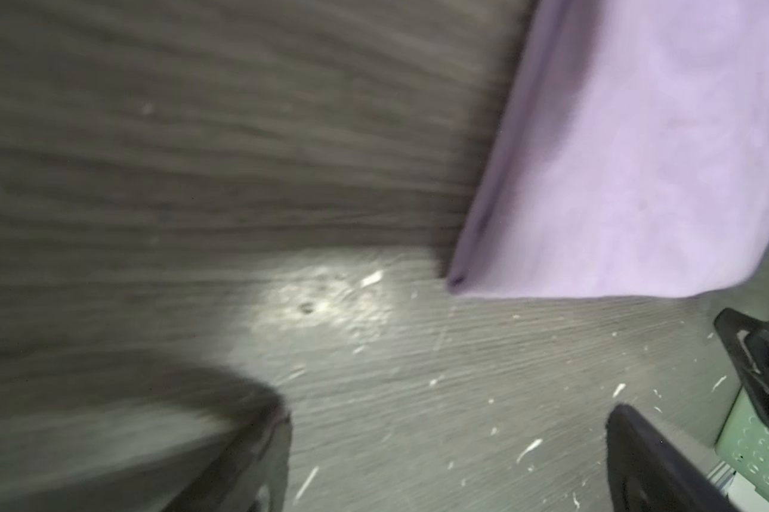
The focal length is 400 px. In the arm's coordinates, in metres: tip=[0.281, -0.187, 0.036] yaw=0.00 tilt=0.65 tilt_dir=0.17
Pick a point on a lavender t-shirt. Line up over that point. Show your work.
Lavender t-shirt: at (694, 109)
Where the gripper would land: (385, 371)
Gap right in the picture ≈ 0.091 m
Gap up in the picture ≈ 0.064 m
Picture right, in the arm's axes = (cos(yaw), sin(yaw)) = (cos(0.00), sin(0.00)) = (1.000, 0.000)
Picture up, in the arm's axes = (-sin(yaw), cos(yaw)) = (0.000, 1.000)
Move = gap right × picture right + gap up × picture up = 0.091 × (1.000, 0.000) + 0.064 × (0.000, 1.000) = (0.091, 0.064) m
New position = tip + move = (0.281, -0.187) + (0.091, 0.064) = (0.372, -0.123) m
Distance to move = √(0.091² + 0.064²) = 0.111 m
Lined up before the move (within 0.02 m)? 0.111 ≥ 0.02, so no
